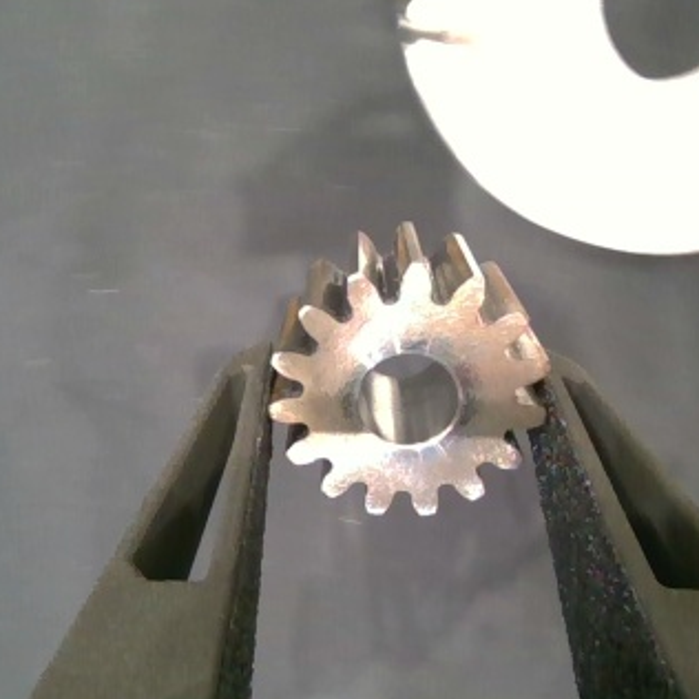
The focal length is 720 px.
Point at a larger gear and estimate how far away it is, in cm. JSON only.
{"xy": [399, 421], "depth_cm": 11.2}
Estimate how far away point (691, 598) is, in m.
0.075
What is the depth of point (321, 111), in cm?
19.9
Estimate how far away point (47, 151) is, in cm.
20.1
